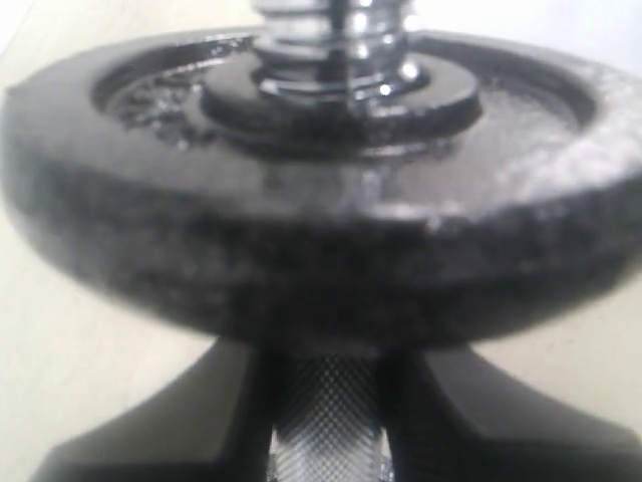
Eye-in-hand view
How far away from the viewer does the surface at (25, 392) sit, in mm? 352 millimeters
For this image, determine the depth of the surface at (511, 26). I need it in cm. 31.0 centimeters
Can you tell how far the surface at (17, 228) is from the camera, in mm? 433 millimeters
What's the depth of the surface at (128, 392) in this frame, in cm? 31.5 centimeters
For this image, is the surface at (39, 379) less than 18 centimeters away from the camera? No
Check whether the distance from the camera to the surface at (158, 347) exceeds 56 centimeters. No
